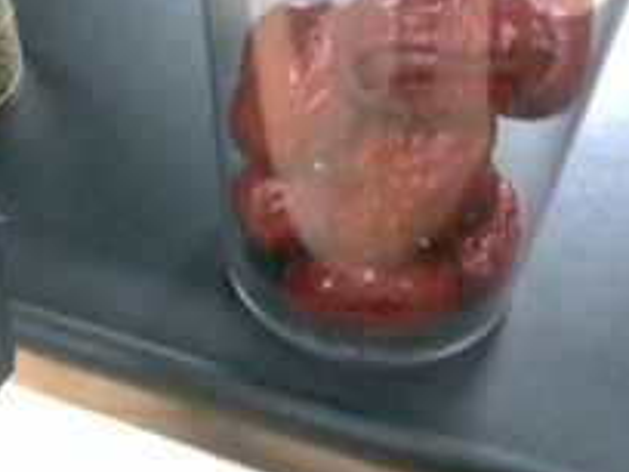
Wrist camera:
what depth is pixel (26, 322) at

5.2 inches.

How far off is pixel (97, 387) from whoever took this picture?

5.2 inches.

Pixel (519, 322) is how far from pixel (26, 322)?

3.9 inches.

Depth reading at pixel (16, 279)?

5.5 inches.

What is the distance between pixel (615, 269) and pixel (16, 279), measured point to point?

5.0 inches.

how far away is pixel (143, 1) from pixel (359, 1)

6.1 inches.

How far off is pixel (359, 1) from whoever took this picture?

3.4 inches.

